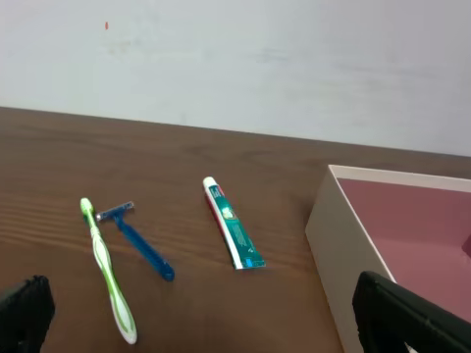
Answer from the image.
[request] how far left or right do the fingers have to go to be in line with the blue razor
In metres, please. Tell me briefly.
[reply] Should be 0.095m left.
[request] State the gripper-frame displacement from the fingertips to the toothbrush. In metres, please. Answer in a sentence.
[reply] You'd move 0.059m left, 0.139m down and 0.109m forward.
[request] Do you need to move left to be aligned with the toothpaste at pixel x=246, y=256? True or false?
[reply] false
[request] Tell me the distance from the camera to the blue razor. In metres, please. Answer in a sentence.
[reply] The camera is 0.369m from the blue razor.
